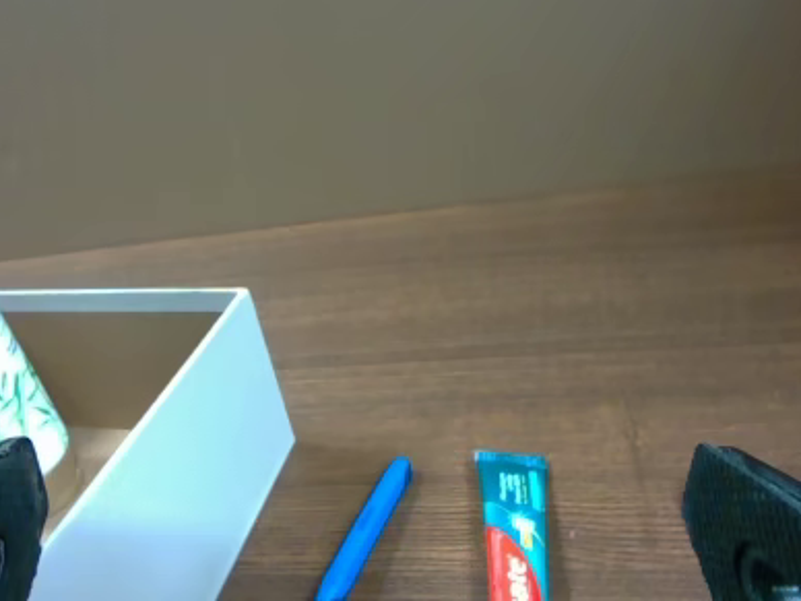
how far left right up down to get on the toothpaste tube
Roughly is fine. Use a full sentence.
To face the toothpaste tube head-on, the hand should translate 2 in to the right and 7 in down.
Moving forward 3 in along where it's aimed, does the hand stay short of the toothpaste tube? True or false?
True
